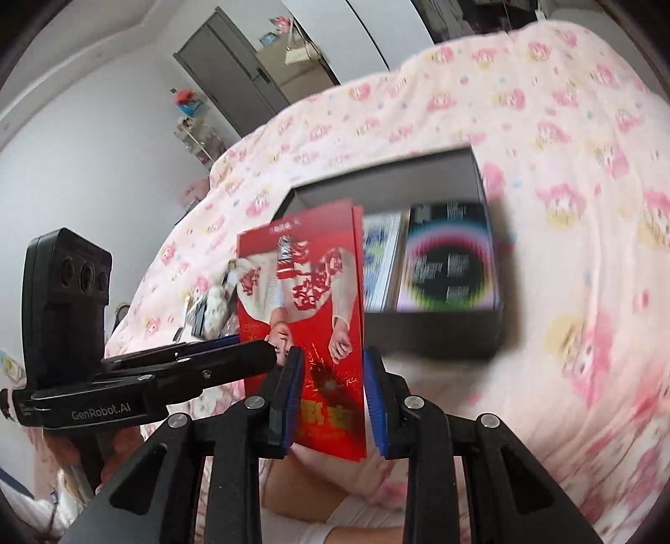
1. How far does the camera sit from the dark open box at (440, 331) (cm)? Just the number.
19.5
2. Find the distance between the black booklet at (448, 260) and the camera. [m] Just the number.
0.262
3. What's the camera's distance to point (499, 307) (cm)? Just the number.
14.9
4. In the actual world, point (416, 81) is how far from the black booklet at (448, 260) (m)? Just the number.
0.663
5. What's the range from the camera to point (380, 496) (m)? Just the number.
0.179
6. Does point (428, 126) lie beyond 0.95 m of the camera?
no
